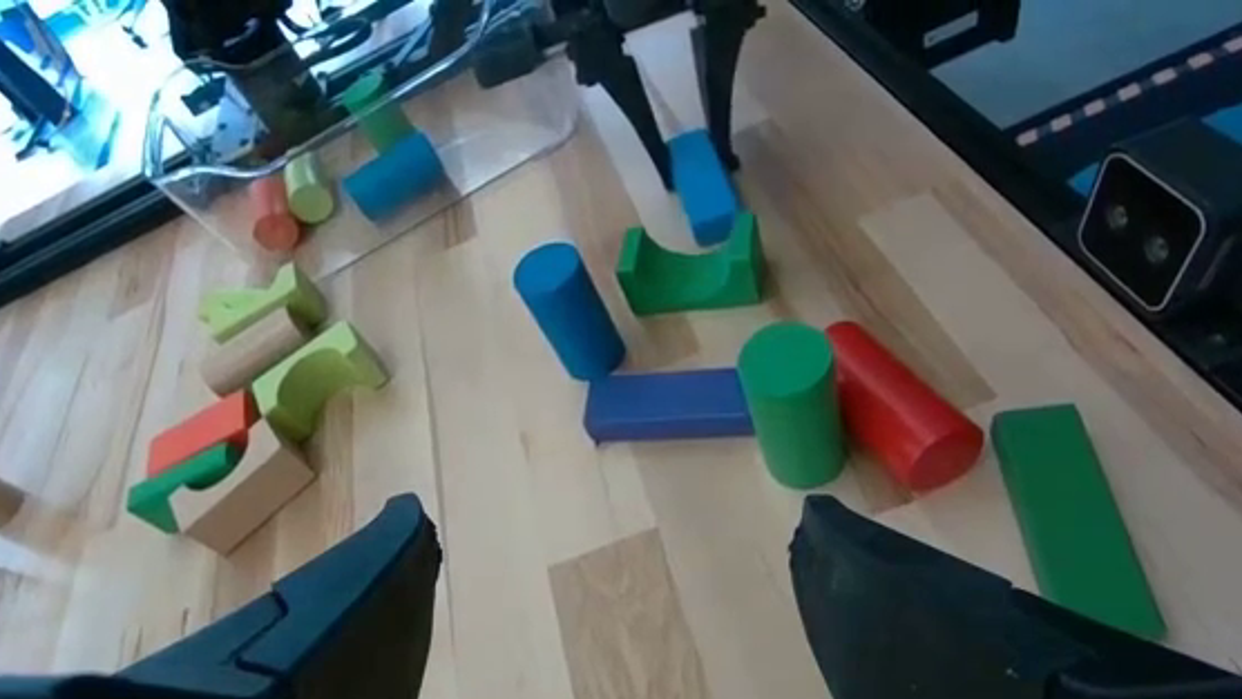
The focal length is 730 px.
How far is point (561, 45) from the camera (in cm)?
35.5
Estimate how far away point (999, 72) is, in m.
1.501
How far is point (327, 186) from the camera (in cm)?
46.2
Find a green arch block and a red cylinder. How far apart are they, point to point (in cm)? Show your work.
Green arch block: at (669, 280), depth ≈ 33.2 cm
Red cylinder: at (908, 425), depth ≈ 23.3 cm
Offset across the image ≈ 8.8 cm
Depth offset = 33.2 − 23.3 = 9.9 cm
Straight-line distance = √(offset across the image² + depth offset²) = √(8.8² + 9.9²) = 13.2 cm
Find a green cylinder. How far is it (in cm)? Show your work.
Location: (789, 358)
Edges: (751, 416), (836, 395)
Apparent span = √((836 − 751)² + (416 − 395)²) = 88 px
Physical span ≈ 2.6 cm
Depth = focal length × physical span / apparent span = 730 × 2.6 / 88 = 21.6 cm
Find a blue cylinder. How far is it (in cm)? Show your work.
Location: (555, 289)
Edges: (538, 327), (598, 297)
Apparent span = √((598 − 538)² + (327 − 297)²) = 67 px
Physical span ≈ 2.8 cm
Depth = focal length × physical span / apparent span = 730 × 2.8 / 67 = 30.5 cm
